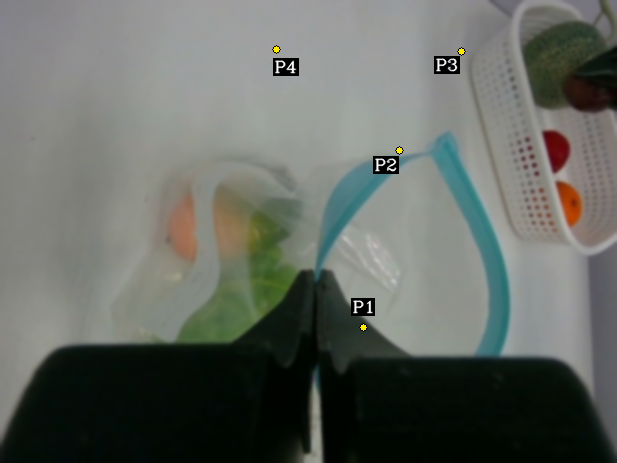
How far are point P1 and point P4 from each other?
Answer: 14.4 inches
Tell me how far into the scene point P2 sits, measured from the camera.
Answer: 18.0 inches
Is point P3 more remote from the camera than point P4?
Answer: yes
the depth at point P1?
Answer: 3.5 inches
